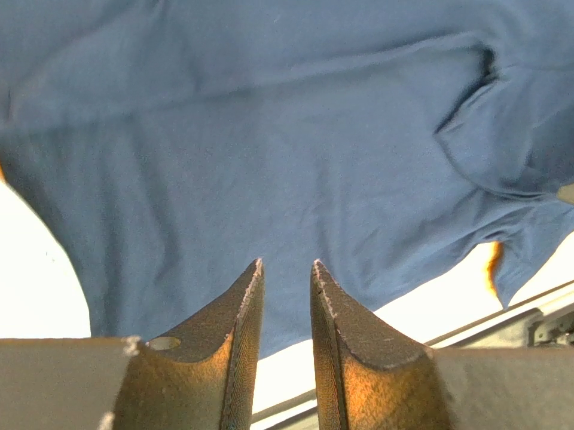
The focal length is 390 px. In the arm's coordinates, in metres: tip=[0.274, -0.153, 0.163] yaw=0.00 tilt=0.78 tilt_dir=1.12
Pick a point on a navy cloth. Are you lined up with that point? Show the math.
Navy cloth: at (358, 133)
Where the gripper would land, going straight down: (205, 207)
Gap right in the image ≈ 0.130 m
Gap up in the image ≈ 0.057 m
Image right, in the arm's axes = (cos(yaw), sin(yaw)) = (cos(0.00), sin(0.00)) = (1.000, 0.000)
Image up, in the arm's axes = (-sin(yaw), cos(yaw)) = (0.000, 1.000)
Move = gap right * image right + gap up * image up = 0.130 * (1.000, 0.000) + 0.057 * (0.000, 1.000) = (0.130, 0.057) m
Goal = tip + move = (0.274, -0.153) + (0.130, 0.057) = (0.404, -0.096) m
Distance to move = sqrt(0.130^2 + 0.057^2) = 0.142 m
Lined up (within 0.02 m)? 0.142 >= 0.02, so no
